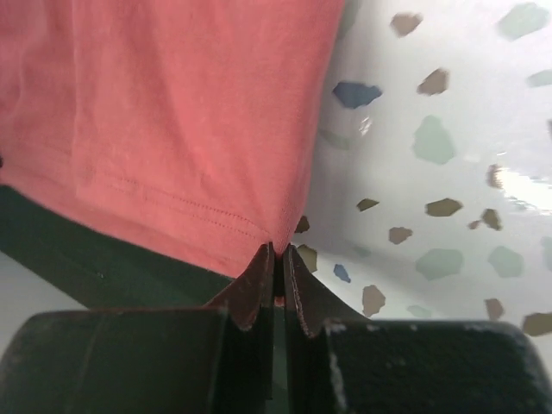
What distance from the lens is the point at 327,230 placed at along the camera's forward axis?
0.559 ft

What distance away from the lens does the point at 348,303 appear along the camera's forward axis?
0.599ft

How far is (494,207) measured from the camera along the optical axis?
5.31 inches

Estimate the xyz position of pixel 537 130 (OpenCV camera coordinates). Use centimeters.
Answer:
(9.1, -2.9, 11.9)

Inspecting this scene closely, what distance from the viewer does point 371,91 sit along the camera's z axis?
13.7 cm

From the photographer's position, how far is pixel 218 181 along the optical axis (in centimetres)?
16.0

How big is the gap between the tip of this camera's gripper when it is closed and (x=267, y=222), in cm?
1.5

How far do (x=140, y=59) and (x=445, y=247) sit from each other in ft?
0.55

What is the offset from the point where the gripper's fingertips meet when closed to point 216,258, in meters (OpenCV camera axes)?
(-0.032, 0.005, 0.018)

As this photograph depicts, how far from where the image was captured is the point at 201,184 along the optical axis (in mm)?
164

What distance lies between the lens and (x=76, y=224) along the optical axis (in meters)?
0.25

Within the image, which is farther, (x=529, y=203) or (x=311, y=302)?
(x=529, y=203)

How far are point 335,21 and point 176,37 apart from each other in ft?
0.25

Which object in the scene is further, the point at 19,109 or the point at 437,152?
the point at 19,109

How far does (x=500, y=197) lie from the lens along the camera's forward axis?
0.434 feet

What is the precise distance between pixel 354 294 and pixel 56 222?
23.4cm

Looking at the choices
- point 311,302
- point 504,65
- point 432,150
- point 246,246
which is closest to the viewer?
point 311,302

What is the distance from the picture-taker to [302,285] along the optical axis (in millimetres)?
97

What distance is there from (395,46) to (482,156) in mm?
54

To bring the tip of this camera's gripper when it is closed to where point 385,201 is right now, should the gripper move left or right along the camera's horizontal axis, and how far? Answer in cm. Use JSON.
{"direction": "right", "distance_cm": 4.8}

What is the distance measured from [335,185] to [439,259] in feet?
0.19

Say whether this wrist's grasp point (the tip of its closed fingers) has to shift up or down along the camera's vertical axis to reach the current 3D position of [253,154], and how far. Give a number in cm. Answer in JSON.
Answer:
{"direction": "up", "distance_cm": 4.3}

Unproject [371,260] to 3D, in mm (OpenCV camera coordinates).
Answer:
(43, 23, 167)

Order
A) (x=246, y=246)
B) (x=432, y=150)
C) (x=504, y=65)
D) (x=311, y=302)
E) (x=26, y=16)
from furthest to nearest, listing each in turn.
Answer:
(x=26, y=16) → (x=246, y=246) → (x=432, y=150) → (x=504, y=65) → (x=311, y=302)

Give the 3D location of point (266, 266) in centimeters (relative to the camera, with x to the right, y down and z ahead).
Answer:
(-0.5, 1.8, 11.4)

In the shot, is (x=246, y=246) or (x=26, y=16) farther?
(x=26, y=16)

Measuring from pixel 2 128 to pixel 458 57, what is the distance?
0.27m
